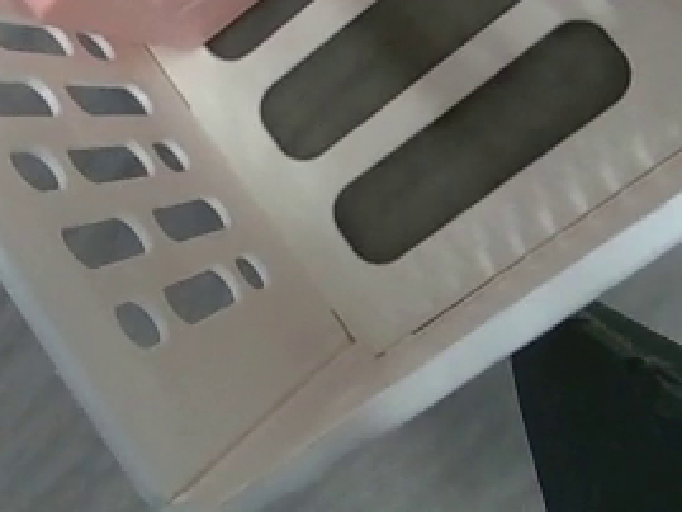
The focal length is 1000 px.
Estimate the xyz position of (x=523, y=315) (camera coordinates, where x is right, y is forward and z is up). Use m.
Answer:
(0.017, 0.099, -0.006)

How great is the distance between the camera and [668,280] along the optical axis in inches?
6.95

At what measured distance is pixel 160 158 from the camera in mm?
177

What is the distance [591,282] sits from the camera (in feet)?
0.32

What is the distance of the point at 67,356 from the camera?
111 mm

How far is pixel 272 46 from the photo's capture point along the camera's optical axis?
187 mm

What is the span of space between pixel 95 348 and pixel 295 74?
0.283 feet

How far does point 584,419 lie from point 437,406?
0.06m

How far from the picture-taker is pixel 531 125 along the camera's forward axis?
17.7 cm

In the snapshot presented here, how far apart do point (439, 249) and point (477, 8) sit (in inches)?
1.71

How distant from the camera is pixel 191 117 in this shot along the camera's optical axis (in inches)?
7.45

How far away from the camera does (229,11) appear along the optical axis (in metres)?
0.18

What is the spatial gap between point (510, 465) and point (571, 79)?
2.76 inches

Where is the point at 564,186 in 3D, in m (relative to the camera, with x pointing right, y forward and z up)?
(0.038, 0.175, 0.012)

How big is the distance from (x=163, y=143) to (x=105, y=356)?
66mm

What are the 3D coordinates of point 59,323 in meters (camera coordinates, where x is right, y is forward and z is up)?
(-0.032, 0.112, -0.008)

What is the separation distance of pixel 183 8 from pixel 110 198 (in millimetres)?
45

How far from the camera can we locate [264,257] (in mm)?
178
